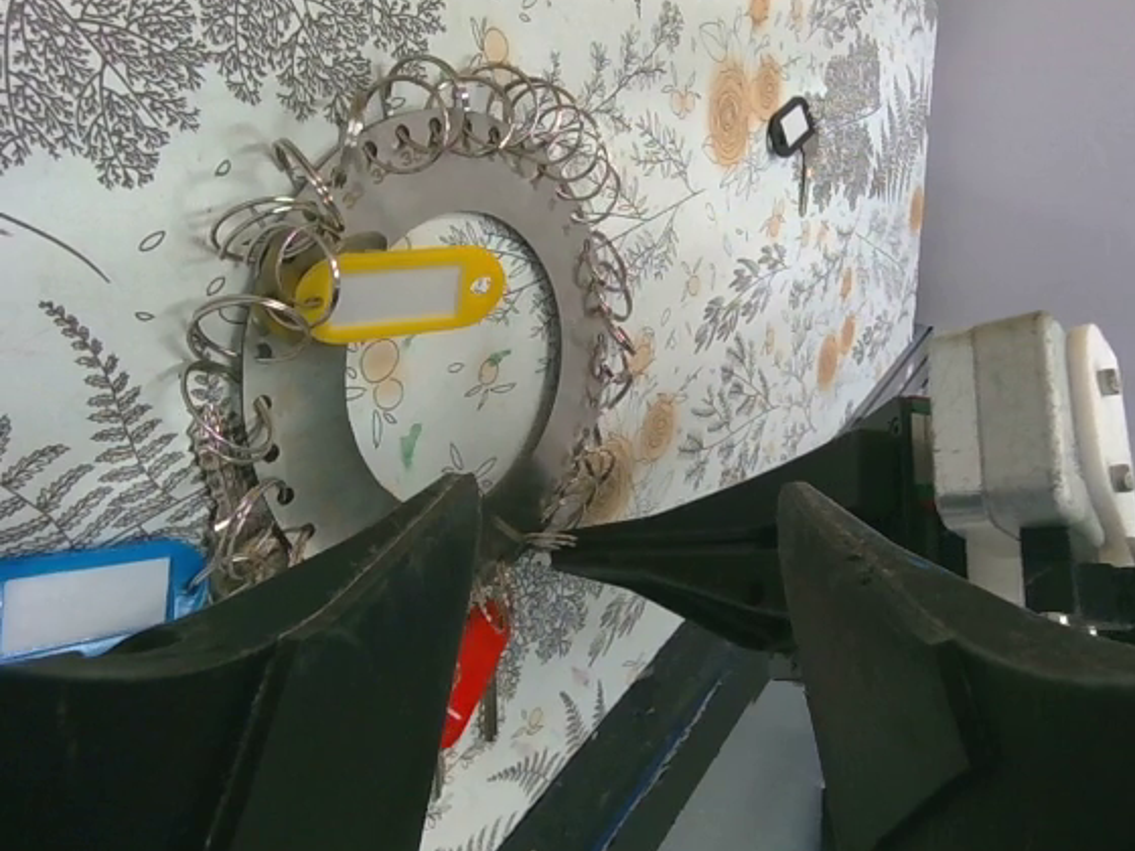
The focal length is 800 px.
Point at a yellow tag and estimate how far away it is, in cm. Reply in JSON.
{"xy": [408, 290], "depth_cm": 18.2}
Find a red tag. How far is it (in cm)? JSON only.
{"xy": [483, 643], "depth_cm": 24.9}
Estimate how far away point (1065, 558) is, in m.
0.139
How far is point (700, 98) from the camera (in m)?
0.325
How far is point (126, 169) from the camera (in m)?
0.148
